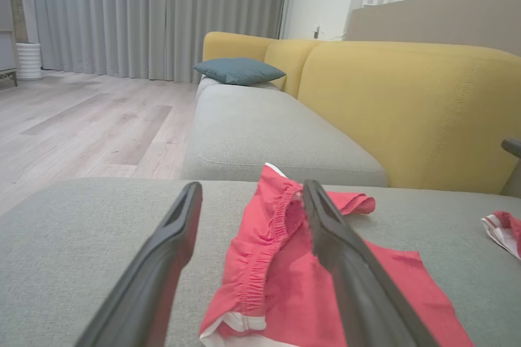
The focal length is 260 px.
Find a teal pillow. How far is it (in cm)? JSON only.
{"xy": [239, 70], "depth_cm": 165.5}
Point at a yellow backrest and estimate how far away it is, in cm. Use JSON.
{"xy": [416, 107], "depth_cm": 68.7}
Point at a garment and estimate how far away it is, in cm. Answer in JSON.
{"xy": [282, 277], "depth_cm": 25.2}
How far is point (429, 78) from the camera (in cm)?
65.8
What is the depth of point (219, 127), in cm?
79.4
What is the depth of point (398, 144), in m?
0.74
